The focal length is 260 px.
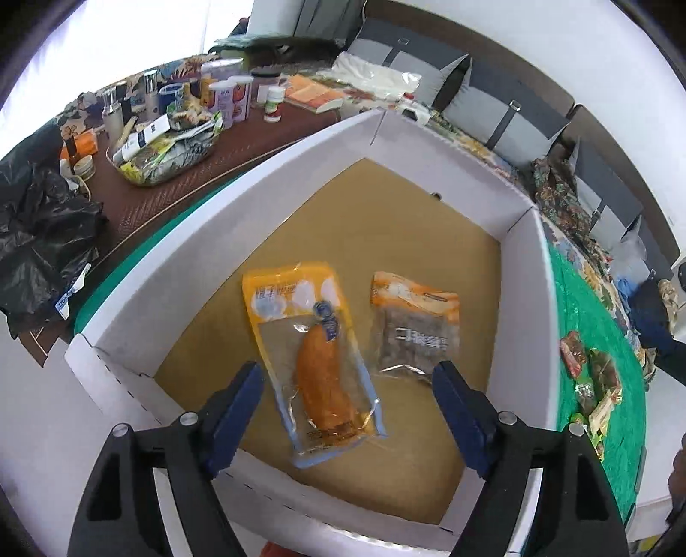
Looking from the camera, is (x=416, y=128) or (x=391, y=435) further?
(x=416, y=128)

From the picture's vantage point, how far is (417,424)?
0.704 ft

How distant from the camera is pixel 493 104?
82.1 cm

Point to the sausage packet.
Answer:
[315,364]

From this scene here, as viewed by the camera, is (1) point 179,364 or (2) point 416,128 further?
(2) point 416,128

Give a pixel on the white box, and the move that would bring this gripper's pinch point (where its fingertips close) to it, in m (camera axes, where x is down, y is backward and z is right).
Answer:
(521,274), offset (-0.062, -0.175, 0.241)

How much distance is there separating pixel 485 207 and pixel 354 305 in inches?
10.86

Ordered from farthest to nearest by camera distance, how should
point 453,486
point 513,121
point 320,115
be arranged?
point 513,121 > point 320,115 > point 453,486

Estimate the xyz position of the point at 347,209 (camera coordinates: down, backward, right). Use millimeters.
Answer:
(-105, -317, 1)

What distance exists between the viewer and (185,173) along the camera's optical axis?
1.242ft

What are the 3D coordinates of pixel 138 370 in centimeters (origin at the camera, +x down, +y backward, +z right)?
(6.4, -16.1, -17.2)

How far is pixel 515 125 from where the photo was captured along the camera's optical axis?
82.2 cm

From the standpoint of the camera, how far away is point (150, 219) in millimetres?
328

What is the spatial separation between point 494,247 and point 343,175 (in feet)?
0.88

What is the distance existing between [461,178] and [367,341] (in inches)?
11.26

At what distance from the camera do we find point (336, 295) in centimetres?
25.1

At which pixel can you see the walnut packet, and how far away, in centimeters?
(414, 332), 25.5 centimeters

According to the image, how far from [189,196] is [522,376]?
0.55 metres

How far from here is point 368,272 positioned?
0.28 metres

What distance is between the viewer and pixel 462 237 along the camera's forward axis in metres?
0.37
